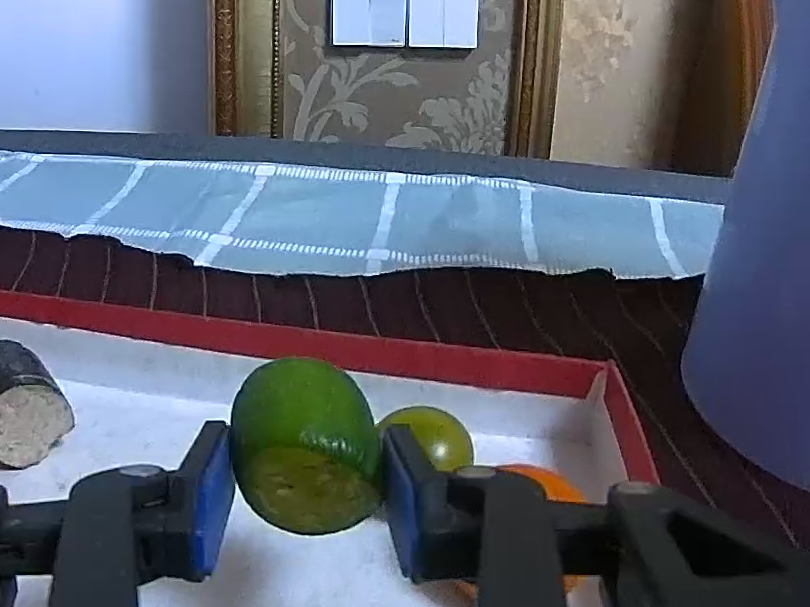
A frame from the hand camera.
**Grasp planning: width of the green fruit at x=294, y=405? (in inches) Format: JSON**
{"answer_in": 1.1}

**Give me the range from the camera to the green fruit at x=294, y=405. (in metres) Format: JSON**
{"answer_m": 0.133}

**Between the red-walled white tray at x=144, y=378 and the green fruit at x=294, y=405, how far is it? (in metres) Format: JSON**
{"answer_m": 0.161}

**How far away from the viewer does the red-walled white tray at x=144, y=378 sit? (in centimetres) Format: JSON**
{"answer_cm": 28.2}

